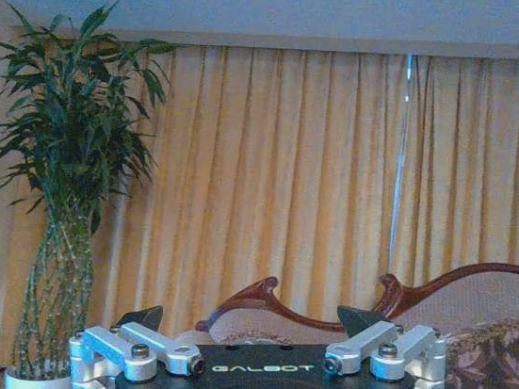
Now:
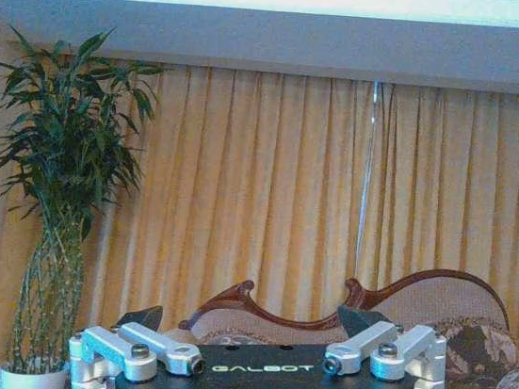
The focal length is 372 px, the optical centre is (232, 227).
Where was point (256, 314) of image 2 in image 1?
[280, 313]
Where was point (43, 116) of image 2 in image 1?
[46, 101]
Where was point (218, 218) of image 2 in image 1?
[238, 210]
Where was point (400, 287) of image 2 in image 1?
[444, 284]
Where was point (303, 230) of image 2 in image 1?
[330, 221]
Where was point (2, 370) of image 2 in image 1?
[8, 376]
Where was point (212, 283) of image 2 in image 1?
[232, 281]
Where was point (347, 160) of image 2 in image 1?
[378, 143]
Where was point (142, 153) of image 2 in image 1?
[155, 140]
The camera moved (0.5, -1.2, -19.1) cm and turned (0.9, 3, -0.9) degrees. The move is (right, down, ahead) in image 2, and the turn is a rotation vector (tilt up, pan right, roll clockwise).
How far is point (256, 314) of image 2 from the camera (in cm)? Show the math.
Same point in image 1: (280, 313)
Lens distortion: small
Corrected for the turn = (280, 313) rotated by (-0.9, -3, 0.9) degrees = (259, 319)
Parallax in y = 319 - 314 = 5 px, too small to triangulate
Estimated depth ≈ 198.8 cm
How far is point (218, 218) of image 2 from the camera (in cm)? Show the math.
Same point in image 1: (238, 210)
Lens distortion: small
Corrected for the turn = (238, 210) rotated by (-0.9, -3, 0.9) degrees = (219, 216)
Parallax in y = 216 - 218 = -2 px, too small to triangulate
Estimated depth ≈ 259.0 cm
